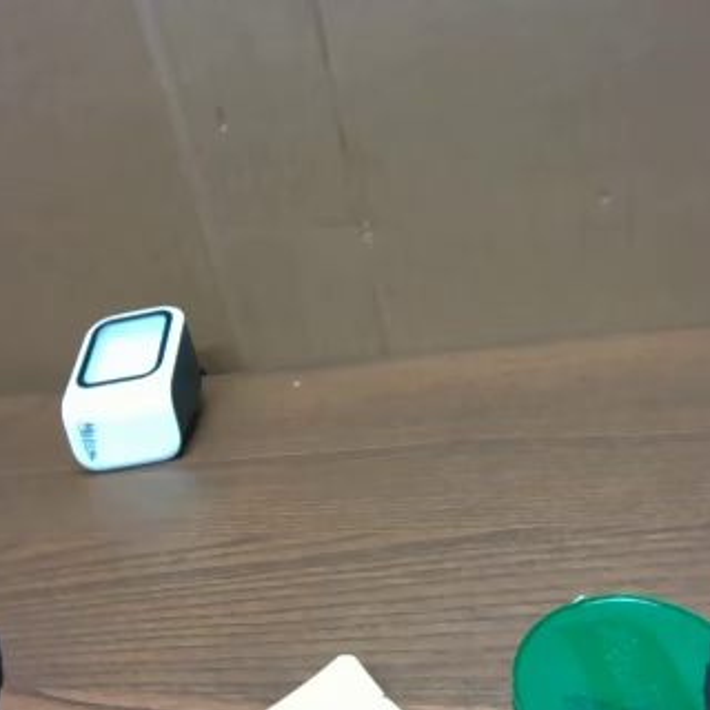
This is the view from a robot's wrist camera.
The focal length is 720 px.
Input: Could you work out how far sideways the hand must move to line up with the green lid at <611, 657>?
Output: 7.0 cm right
Input: How far must I push the gripper forward so the fingertips line up with the green lid at <611, 657>?
Output: roughly 8.6 cm
